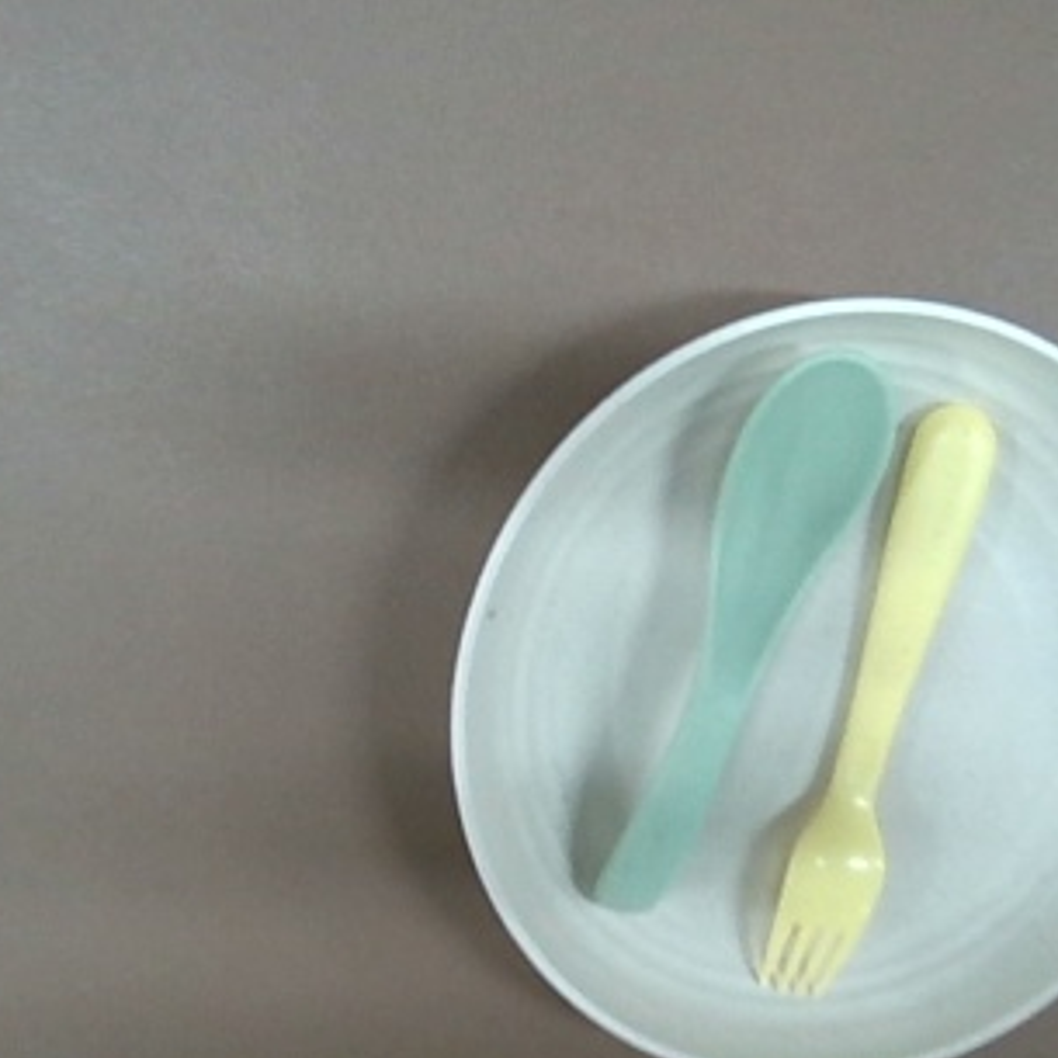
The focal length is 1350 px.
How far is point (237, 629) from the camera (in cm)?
31.5
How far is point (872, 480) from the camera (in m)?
0.322
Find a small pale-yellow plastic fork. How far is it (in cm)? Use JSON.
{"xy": [879, 698], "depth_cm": 34.8}
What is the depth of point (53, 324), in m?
0.289
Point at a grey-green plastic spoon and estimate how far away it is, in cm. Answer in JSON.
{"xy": [737, 622], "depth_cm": 32.6}
